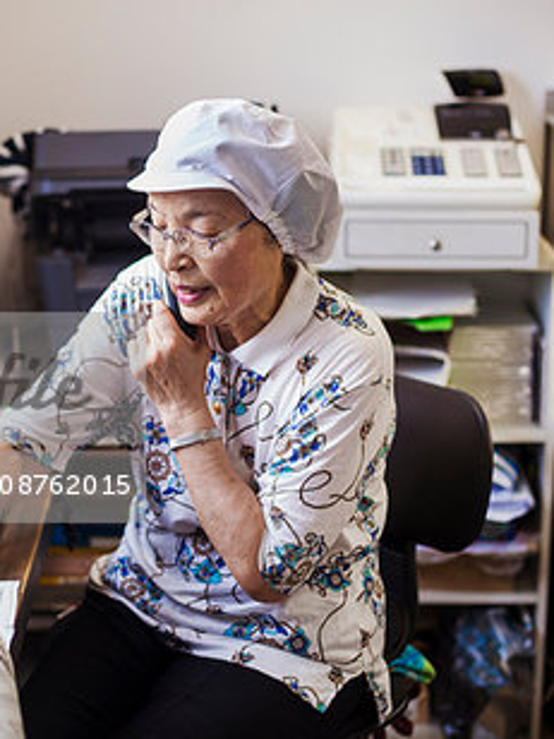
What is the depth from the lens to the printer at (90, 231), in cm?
264.1
